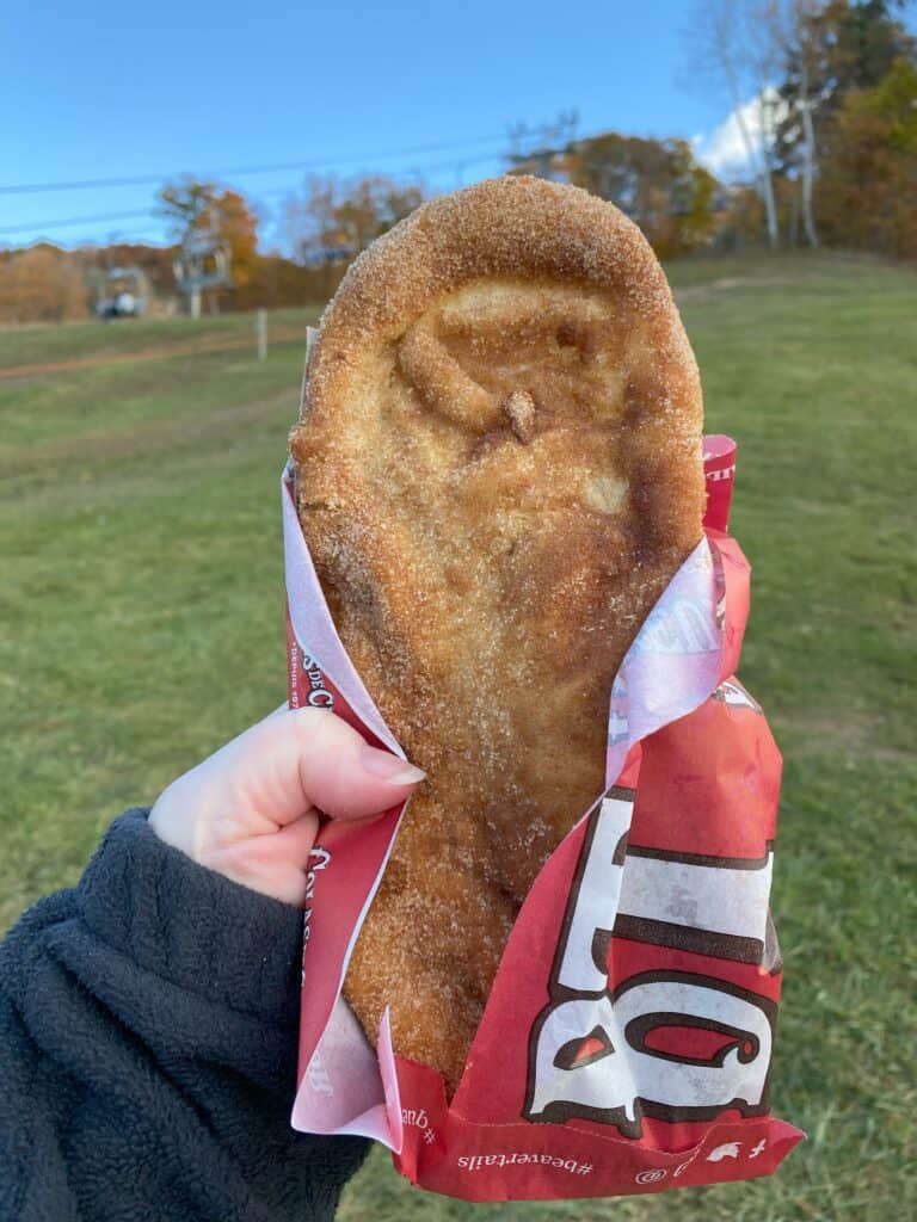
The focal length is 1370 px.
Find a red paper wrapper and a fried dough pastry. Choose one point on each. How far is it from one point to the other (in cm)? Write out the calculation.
Red paper wrapper: pixel (589, 931), depth ~ 33.6 cm
Fried dough pastry: pixel (490, 551), depth ~ 36.6 cm
Offset across the image ~ 9.7 cm
Depth offset = 36.6 - 33.6 = 3.0 cm
Distance = sqrt(offset across the image**2 + depth offset**2) = sqrt(9.7**2 + 3.0**2) = 10.2 cm
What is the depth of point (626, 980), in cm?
35.0
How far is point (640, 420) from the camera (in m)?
0.360
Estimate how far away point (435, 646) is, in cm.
36.5
